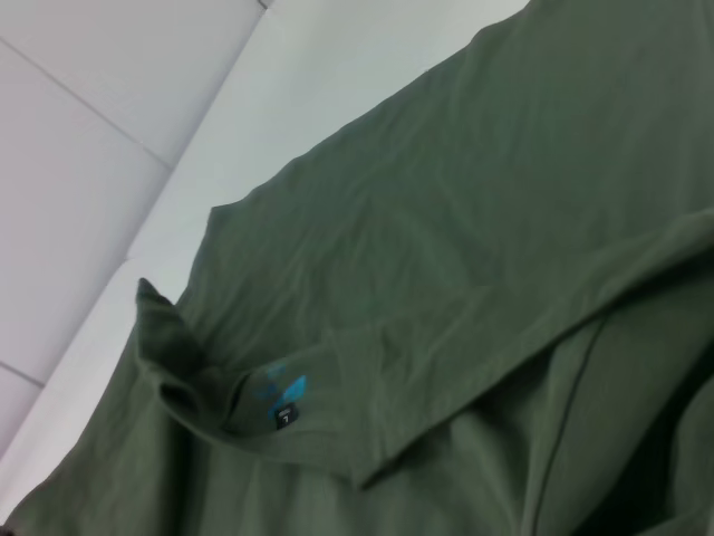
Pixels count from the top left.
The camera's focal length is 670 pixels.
Can you tell if the shirt at (x=503, y=223) is closer to the camera than the surface at (x=623, y=400)?
Nope
please estimate depth for the surface at (x=252, y=83)
Give it in cm. Tell me briefly.
Around 103.7 centimeters.
Can you tell if the surface at (x=287, y=346) is closer to the camera than the surface at (x=267, y=239)?
Yep
From the camera's viewpoint, is the surface at (x=463, y=390) closer in than the surface at (x=378, y=38)?
Yep
What's the distance between the surface at (x=287, y=346) and the shirt at (x=503, y=223) (cm)? Tell me briefly.
Close to 17.4 centimeters.
